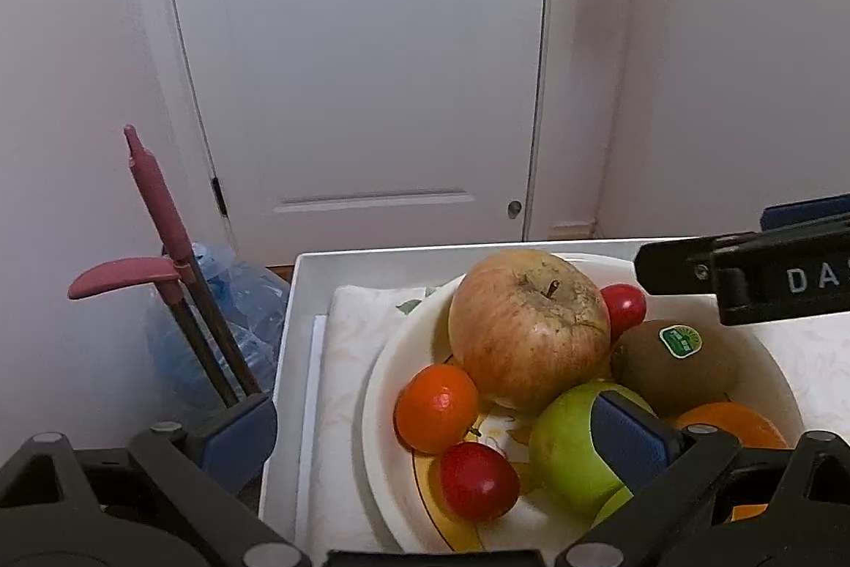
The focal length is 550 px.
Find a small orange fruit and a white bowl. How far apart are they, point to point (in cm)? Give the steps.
Small orange fruit: pixel (435, 411), depth ≈ 21.3 cm
White bowl: pixel (537, 524), depth ≈ 20.8 cm
Offset across the image ≈ 6.5 cm
Depth offset = 21.3 − 20.8 = 0.5 cm
Straight-line distance = √(offset across the image² + depth offset²) = √(6.5² + 0.5²) = 6.5 cm
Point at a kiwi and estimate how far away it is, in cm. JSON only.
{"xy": [679, 365], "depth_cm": 22.4}
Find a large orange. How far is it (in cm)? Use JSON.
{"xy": [752, 428], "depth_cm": 18.6}
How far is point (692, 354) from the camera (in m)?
0.227
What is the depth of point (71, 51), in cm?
68.2
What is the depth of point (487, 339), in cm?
21.5
